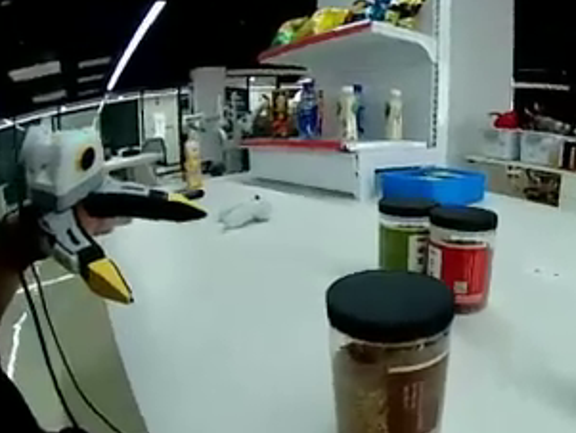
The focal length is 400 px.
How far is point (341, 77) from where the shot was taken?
5.155ft

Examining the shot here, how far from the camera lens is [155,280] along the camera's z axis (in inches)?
26.12

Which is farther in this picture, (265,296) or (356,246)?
(356,246)

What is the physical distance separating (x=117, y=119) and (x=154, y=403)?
23.584 feet

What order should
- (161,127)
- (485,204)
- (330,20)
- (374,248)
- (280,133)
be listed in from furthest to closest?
(161,127), (280,133), (330,20), (485,204), (374,248)

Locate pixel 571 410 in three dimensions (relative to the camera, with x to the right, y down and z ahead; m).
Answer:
(0.240, 0.163, 0.254)

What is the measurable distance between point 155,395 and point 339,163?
96.3 cm

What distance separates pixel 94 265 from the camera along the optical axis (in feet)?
0.973

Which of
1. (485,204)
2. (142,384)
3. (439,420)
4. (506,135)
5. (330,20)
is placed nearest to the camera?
(439,420)

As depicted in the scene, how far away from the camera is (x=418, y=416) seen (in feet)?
0.759

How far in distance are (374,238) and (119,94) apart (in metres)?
6.943

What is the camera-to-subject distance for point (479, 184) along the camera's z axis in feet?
3.599

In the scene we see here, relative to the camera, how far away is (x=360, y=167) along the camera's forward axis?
115.4 centimetres

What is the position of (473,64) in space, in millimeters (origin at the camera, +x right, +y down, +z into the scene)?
(1432, -1327, 2938)

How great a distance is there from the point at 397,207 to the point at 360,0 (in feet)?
3.088

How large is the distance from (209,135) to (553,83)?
5.610 metres

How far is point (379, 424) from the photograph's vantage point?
237mm

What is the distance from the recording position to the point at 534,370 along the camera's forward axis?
0.320 metres

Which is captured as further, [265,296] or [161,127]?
[161,127]

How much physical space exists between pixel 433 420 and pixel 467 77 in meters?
3.256

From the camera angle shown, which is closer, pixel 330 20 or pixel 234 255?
pixel 234 255

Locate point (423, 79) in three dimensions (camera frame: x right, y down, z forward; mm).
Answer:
(434, -483, 1277)

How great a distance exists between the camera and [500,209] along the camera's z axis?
1005mm
